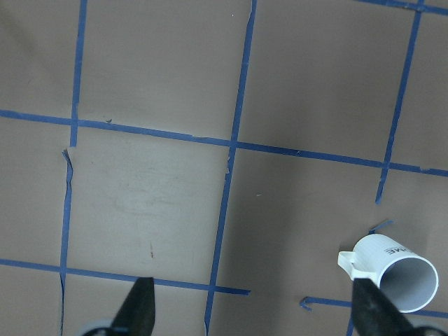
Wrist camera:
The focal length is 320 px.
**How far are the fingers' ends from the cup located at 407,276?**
423 mm.

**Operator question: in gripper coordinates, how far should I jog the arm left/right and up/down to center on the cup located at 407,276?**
254 mm right, 138 mm down.

